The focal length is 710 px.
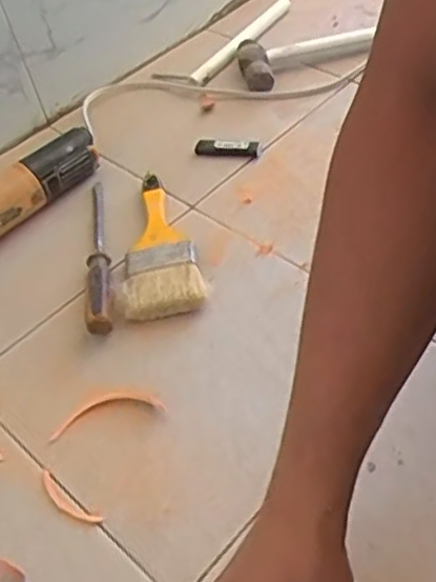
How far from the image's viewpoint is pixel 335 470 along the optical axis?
0.398m

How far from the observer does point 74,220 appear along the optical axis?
832mm

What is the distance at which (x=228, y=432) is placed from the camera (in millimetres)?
605

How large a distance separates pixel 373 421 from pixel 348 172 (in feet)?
0.465

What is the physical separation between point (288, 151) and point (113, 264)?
0.258m

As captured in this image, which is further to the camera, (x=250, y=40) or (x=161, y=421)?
(x=250, y=40)

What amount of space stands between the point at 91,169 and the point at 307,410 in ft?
1.773

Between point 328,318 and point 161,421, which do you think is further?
point 161,421

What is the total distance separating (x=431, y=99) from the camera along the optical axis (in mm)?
353

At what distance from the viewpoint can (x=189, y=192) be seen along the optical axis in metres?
0.830

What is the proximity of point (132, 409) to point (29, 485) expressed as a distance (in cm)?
10.0

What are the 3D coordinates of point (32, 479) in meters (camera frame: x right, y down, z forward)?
(-0.151, 0.152, 0.609)

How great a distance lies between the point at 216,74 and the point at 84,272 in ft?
1.244

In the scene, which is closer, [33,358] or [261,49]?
[33,358]

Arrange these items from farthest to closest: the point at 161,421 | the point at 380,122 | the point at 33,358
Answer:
the point at 33,358 → the point at 161,421 → the point at 380,122

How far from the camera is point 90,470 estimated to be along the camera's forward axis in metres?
0.604

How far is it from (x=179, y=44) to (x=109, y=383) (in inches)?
23.82

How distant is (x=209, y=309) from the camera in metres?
0.697

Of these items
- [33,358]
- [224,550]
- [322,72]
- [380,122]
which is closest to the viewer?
[380,122]

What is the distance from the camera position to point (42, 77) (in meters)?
0.931

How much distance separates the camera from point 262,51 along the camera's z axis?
968mm

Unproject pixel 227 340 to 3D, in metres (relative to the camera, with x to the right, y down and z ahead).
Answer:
(0.009, 0.046, 0.674)

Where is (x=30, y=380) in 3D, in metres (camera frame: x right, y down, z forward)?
(-0.172, 0.081, 0.679)
